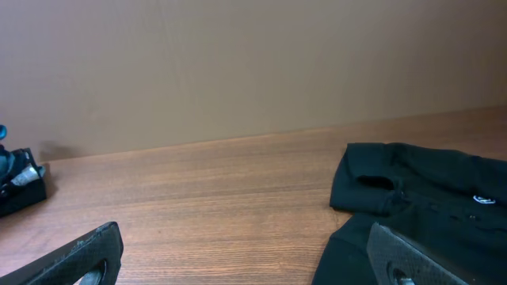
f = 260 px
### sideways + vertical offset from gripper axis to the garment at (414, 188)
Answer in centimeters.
Right by 23.2 cm / down by 14.1 cm.

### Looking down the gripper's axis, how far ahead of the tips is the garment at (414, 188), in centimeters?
23.3 cm.

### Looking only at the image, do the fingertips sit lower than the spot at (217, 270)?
No.

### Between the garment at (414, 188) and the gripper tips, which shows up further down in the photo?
The gripper tips.

